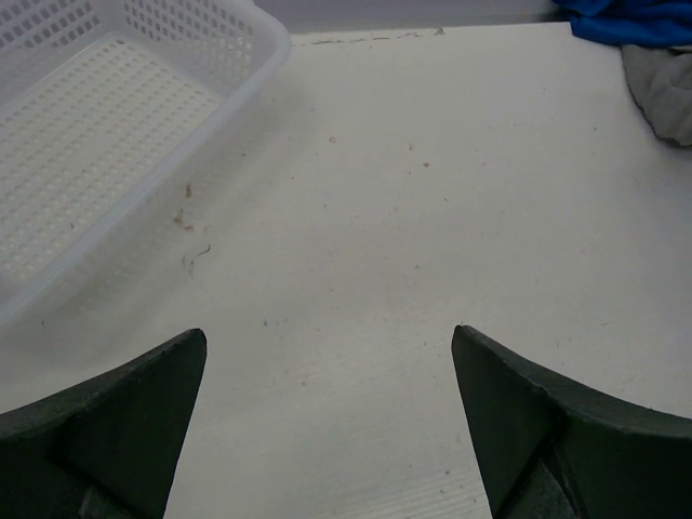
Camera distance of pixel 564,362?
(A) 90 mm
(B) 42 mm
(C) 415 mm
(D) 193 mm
C
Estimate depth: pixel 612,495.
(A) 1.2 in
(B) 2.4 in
B
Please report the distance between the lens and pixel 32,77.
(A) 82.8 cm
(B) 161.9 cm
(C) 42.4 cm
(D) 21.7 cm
C
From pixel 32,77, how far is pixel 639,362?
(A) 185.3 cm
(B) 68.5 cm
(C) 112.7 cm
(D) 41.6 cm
B
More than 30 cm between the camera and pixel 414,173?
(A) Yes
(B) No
A
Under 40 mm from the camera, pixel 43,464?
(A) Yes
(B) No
B
